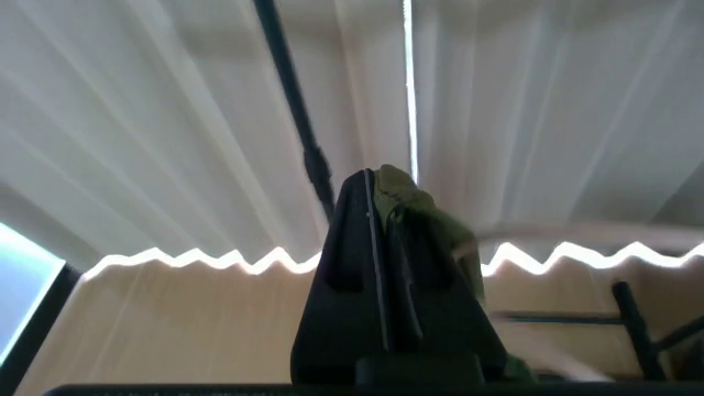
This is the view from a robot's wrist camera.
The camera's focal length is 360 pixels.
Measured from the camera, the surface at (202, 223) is 116.2 centimeters away.
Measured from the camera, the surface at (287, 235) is 114.7 centimeters away.
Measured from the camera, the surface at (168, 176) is 96.5 centimeters away.
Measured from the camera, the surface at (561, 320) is 104.0 centimeters away.
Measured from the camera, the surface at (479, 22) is 57.1 centimeters away.
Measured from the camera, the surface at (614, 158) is 76.3 centimeters away.
